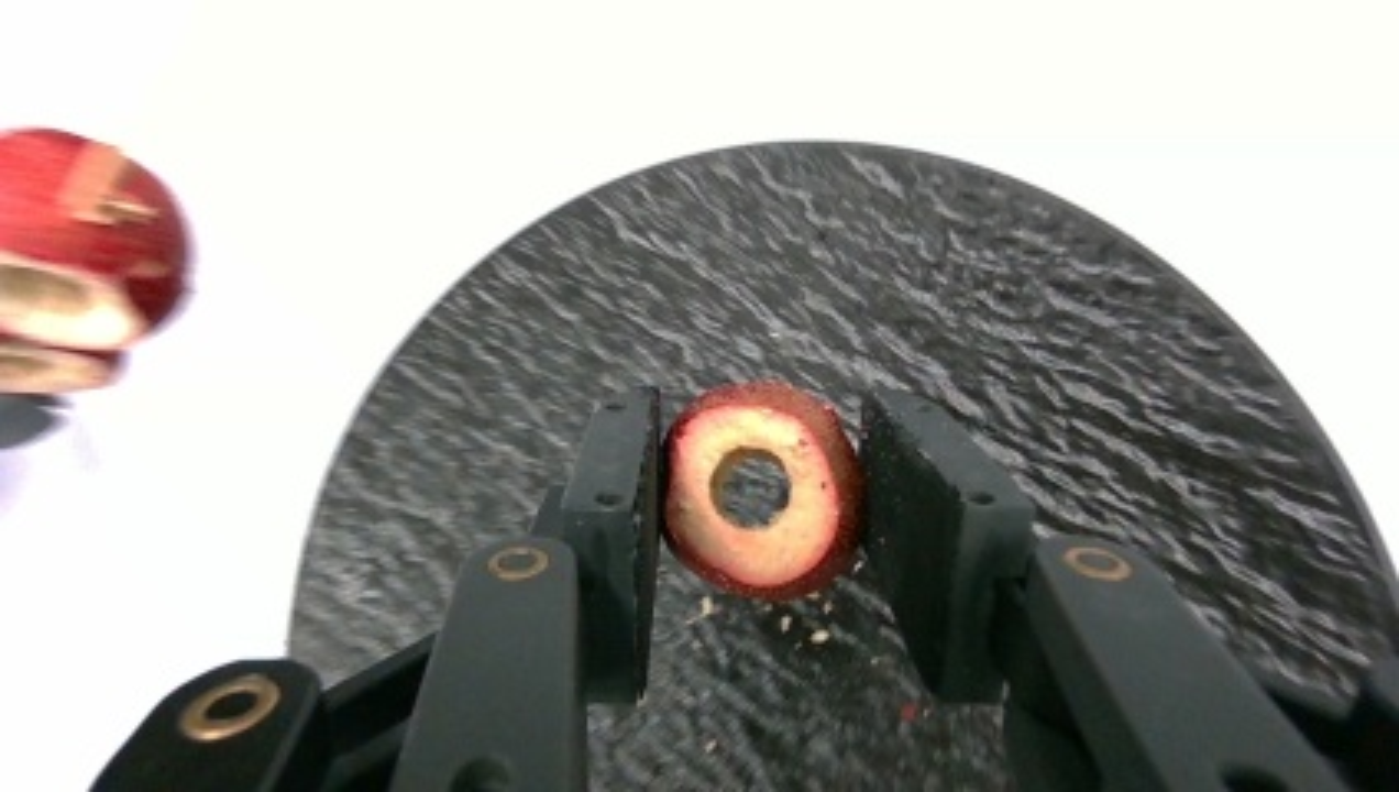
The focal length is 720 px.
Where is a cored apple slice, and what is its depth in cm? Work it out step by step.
Location: (780, 559)
Edge pixels: (760, 595), (768, 384)
Apparent size = sqrt((768 - 760)^2 + (595 - 384)^2) = 211 px
Real size: about 2.5 cm
Depth = focal length * real size / apparent size = 720 * 2.5 / 211 = 8.5 cm
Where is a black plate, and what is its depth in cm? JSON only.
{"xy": [823, 265], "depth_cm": 15.4}
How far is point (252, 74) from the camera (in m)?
0.236
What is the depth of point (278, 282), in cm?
21.3
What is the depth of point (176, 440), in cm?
20.9
